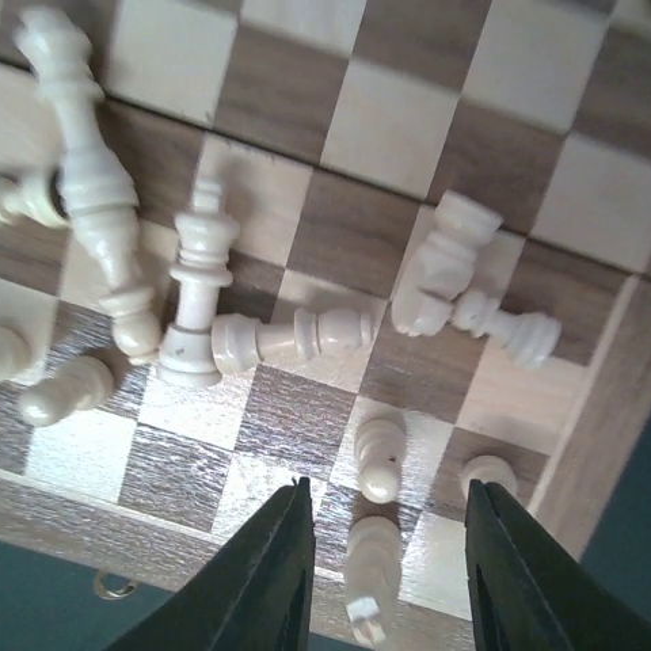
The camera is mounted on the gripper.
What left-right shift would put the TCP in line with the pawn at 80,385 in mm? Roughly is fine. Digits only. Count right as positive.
-85
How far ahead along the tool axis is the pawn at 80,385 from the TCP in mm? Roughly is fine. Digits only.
51
